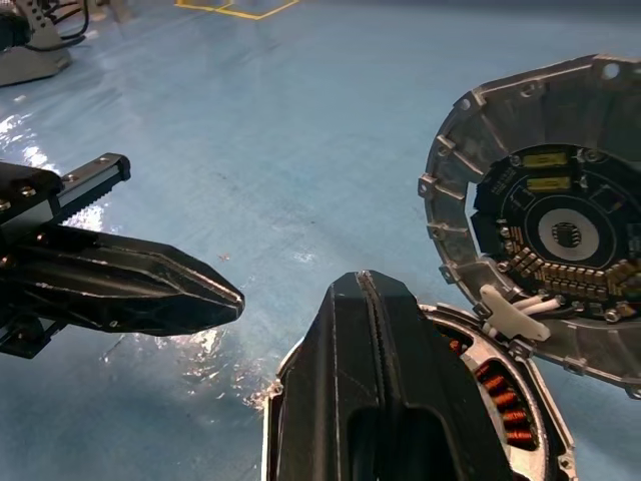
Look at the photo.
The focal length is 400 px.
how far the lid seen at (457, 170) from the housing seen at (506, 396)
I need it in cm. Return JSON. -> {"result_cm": 7.4}
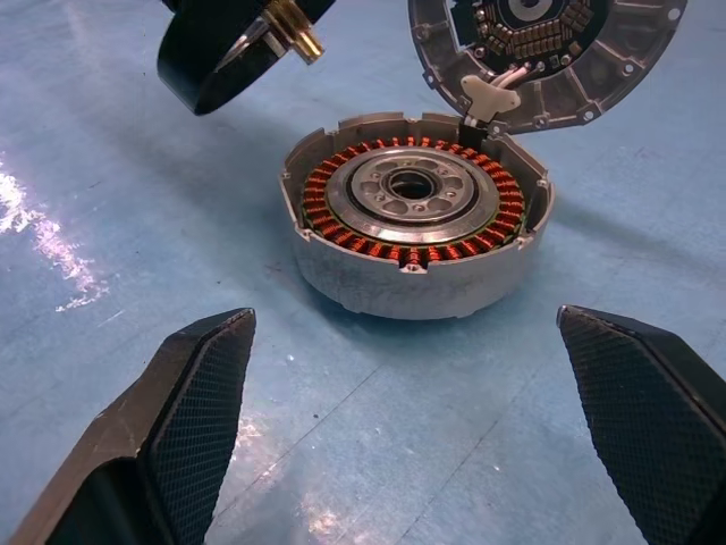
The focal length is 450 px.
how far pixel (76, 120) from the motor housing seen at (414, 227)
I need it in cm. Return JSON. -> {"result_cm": 23.3}
